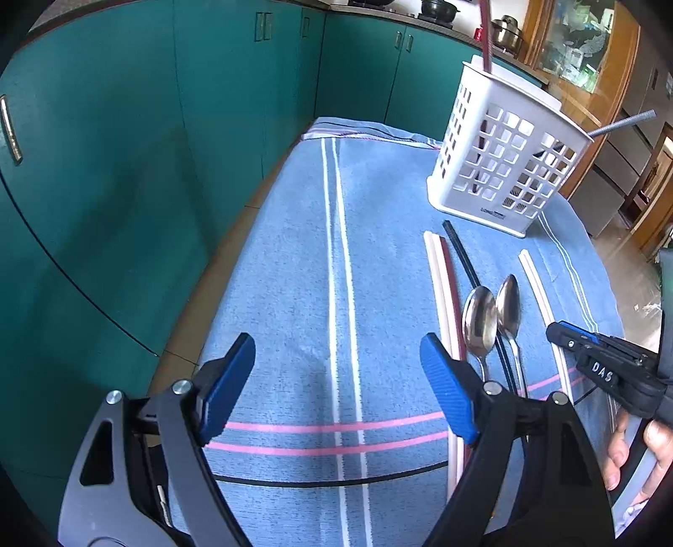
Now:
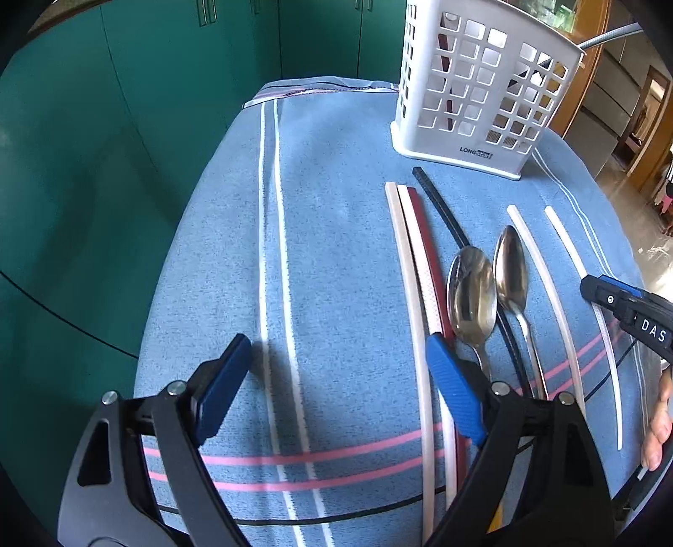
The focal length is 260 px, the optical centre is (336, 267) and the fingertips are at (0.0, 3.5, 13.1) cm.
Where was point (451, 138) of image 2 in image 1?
[475, 200]
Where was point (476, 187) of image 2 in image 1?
[490, 242]
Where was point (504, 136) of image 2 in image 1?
[517, 202]
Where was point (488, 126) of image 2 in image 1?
[505, 193]
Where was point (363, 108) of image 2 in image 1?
[407, 162]
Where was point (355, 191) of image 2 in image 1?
[401, 234]
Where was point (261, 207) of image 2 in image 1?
[329, 234]
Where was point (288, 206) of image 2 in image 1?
[350, 237]
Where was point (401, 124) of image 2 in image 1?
[439, 183]
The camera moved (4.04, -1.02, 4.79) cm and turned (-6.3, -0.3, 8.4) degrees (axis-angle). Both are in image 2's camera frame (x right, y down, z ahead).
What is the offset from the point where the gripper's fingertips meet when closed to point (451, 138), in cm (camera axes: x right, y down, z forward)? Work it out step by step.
Same point in image 1: (475, 200)
Lens distortion: too large to triangulate
Depth by eye ≈ 18.4 cm
Right of the camera ≈ 9.7 cm
Down from the camera ≈ -10.8 cm
From the fingertips = (right, down, depth) − fingertips = (9.7, -10.8, 18.4) − (0.0, 3.5, 13.1) = (9.7, -14.3, 5.3) cm
Between the fingers? no
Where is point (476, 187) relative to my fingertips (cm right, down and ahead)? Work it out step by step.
Same point in image 1: (490, 242)
Lens distortion: too large to triangulate
Depth by eye ≈ 19.2 cm
Right of the camera ≈ 12.0 cm
Down from the camera ≈ -6.8 cm
From the fingertips = (right, down, depth) − fingertips = (12.0, -6.8, 19.2) − (0.0, 3.5, 13.1) = (12.0, -10.3, 6.1) cm
Between the fingers? no
